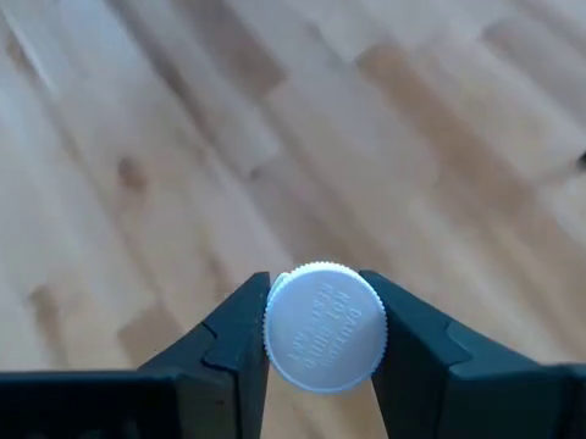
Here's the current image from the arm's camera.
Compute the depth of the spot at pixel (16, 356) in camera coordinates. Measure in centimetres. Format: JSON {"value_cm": 27.6}
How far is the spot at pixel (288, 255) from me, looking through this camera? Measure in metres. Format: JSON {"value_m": 0.281}
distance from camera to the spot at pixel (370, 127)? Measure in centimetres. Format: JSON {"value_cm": 30.3}
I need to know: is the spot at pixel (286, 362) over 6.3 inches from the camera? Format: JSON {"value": false}
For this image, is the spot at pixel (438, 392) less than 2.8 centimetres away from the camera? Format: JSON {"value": false}
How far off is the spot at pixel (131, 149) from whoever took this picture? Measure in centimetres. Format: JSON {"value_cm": 31.6}
